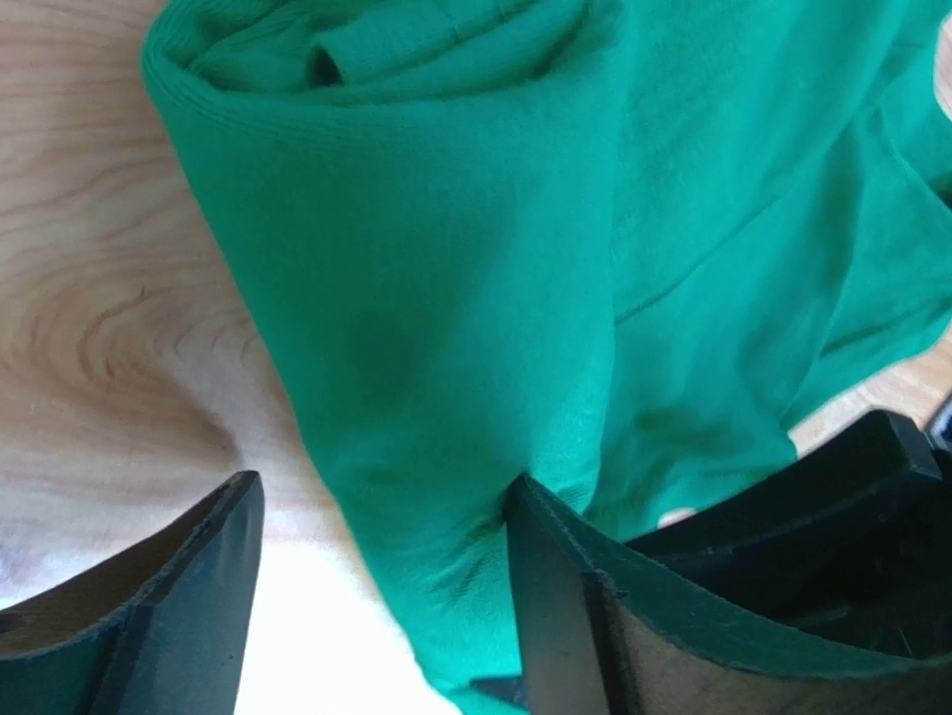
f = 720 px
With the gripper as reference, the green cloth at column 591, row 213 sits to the right.
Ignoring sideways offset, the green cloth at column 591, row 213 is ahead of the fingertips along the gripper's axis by 4 cm.
